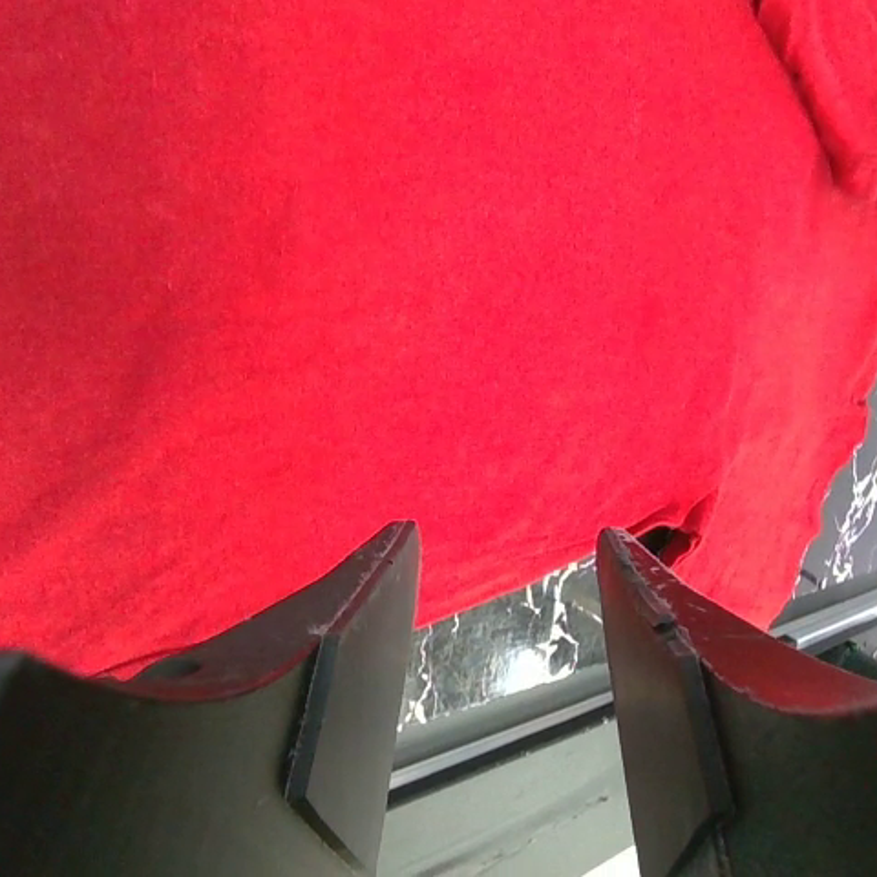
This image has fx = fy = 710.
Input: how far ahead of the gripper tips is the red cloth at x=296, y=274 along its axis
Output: 4.2 in from the fingertips.
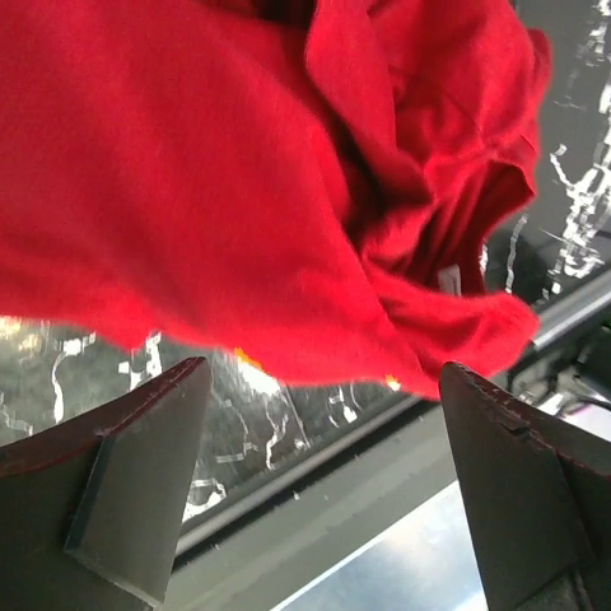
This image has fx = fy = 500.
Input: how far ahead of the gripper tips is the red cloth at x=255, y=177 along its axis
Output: 1.6 in from the fingertips.
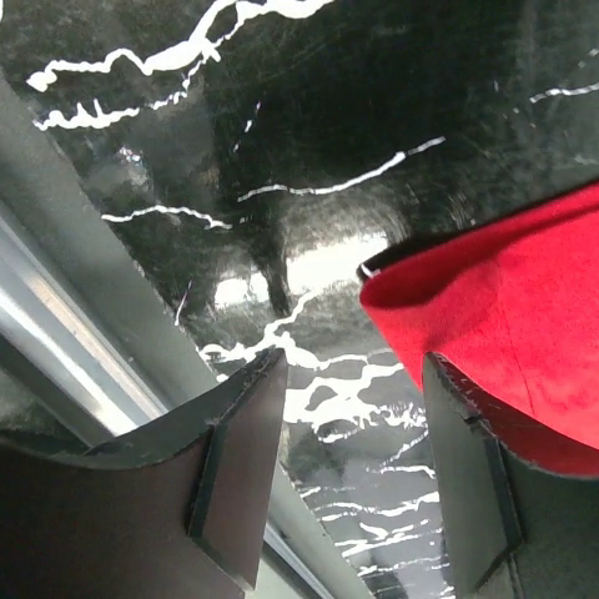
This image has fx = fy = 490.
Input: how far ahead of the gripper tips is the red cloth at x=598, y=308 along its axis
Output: 0.9 in from the fingertips.
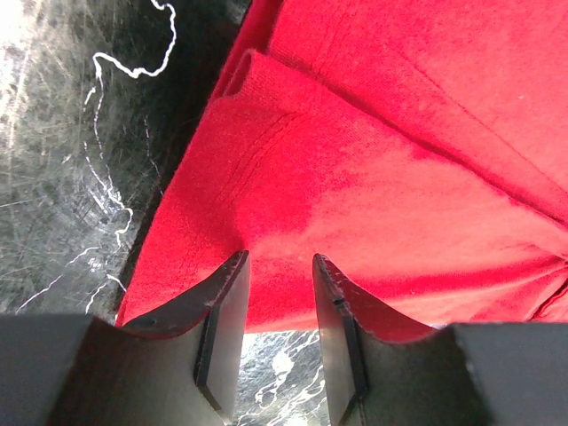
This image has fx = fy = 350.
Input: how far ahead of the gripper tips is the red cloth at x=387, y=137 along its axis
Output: 1.3 in from the fingertips.
